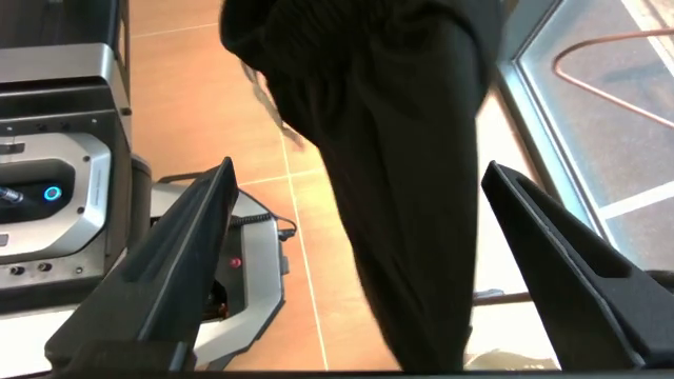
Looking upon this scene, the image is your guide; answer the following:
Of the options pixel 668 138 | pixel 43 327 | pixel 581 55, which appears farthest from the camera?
pixel 581 55

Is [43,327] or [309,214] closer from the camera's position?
[43,327]

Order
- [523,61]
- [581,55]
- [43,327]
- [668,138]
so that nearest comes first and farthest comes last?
1. [43,327]
2. [668,138]
3. [581,55]
4. [523,61]

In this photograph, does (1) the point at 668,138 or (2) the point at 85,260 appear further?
(1) the point at 668,138

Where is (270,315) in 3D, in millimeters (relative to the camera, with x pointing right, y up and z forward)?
(-177, -339, 916)

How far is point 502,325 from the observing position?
1.116 m

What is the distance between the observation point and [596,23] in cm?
101.4

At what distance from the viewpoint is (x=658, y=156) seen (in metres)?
0.904

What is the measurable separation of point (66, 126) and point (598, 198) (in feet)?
4.629

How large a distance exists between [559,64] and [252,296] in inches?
50.79

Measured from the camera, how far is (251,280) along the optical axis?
37.01 inches

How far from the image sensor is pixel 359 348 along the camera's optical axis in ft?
3.719

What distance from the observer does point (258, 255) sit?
37.88 inches

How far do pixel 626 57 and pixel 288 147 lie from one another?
1107mm

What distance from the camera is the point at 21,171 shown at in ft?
1.208

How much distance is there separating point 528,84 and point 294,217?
106.3 centimetres

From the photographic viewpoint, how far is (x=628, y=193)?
1.014 m

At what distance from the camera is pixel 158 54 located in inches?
57.02

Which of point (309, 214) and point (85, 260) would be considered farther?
point (309, 214)

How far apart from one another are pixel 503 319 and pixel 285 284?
0.744m

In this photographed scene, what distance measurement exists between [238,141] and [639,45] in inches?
51.23

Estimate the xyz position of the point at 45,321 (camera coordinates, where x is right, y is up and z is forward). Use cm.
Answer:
(-28.9, -13.1, 33.2)

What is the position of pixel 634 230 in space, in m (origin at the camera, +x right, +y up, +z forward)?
(0.908, -0.120, 1.012)
